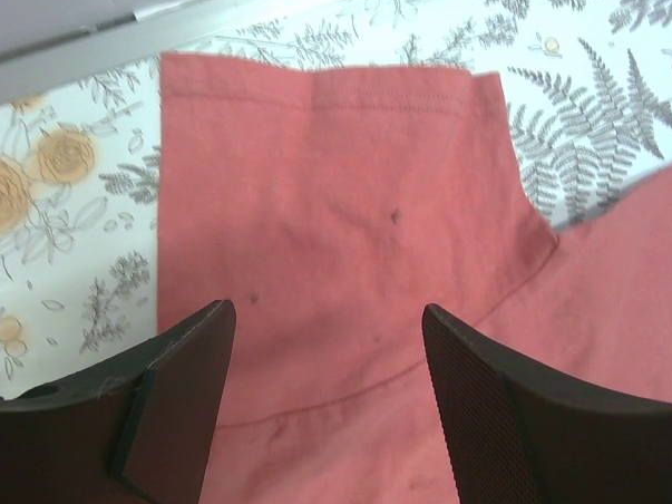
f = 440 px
<question>Camera-to-point [517, 224] range?</question>
<answer>around 226 millimetres</answer>
<question>How much farther than point [488, 466] is point [281, 142] from the camera?</question>
<answer>around 132 millimetres</answer>
<question>Point [190, 376] — depth?</question>
<answer>around 106 millimetres</answer>
<question>What distance separates point [256, 257] from point [232, 272]?</question>
<answer>around 14 millimetres</answer>
